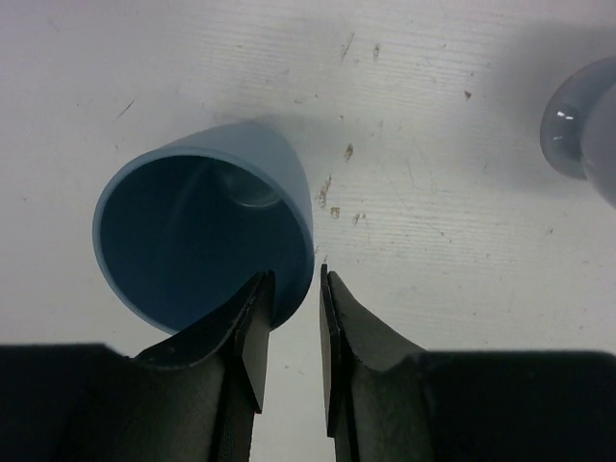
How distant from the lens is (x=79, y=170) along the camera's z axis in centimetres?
23.1

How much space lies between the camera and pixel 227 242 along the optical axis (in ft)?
0.635

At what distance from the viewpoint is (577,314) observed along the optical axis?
0.255 meters

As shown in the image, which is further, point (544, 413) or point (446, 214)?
point (446, 214)

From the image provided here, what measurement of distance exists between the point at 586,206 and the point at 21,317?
1.309 feet

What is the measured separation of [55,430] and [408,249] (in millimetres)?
226

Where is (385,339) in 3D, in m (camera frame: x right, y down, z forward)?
(0.015, 0.022, 0.080)

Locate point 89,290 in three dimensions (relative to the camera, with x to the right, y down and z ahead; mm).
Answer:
(-162, 41, 268)

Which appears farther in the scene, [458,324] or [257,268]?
[458,324]

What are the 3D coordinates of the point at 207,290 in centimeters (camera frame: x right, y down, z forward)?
(-4.6, 2.4, 16.3)

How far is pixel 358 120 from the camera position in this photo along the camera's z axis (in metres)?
0.210

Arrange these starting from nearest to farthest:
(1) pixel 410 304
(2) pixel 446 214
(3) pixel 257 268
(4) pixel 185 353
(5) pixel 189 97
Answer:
1. (4) pixel 185 353
2. (3) pixel 257 268
3. (5) pixel 189 97
4. (2) pixel 446 214
5. (1) pixel 410 304

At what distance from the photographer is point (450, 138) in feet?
0.694

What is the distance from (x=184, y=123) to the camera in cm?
21.6

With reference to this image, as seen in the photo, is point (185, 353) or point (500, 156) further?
point (500, 156)

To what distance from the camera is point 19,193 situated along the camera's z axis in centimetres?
24.0

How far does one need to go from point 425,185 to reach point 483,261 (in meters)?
0.066

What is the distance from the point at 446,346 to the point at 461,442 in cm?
26.2

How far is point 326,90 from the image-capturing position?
205mm

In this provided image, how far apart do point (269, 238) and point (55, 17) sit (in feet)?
0.534

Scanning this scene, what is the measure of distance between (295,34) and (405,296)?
0.175m

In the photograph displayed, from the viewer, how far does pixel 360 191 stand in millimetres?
227

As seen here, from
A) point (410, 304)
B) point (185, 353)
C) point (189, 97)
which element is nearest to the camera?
point (185, 353)
